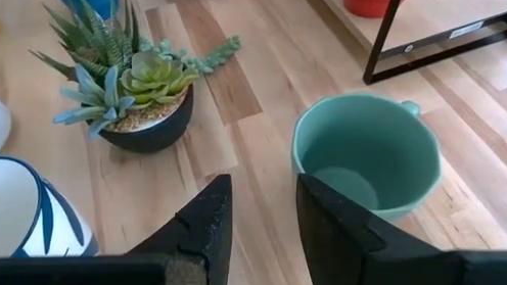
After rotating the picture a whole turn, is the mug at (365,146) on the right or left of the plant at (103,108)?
right
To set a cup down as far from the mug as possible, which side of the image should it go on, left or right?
left
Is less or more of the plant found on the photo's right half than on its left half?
less
